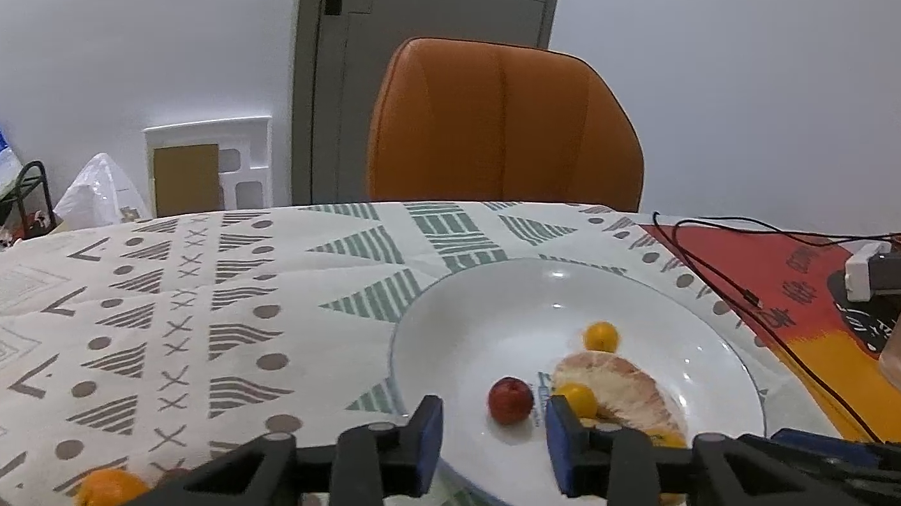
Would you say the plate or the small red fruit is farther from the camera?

the plate

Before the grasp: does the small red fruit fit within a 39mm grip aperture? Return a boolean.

true

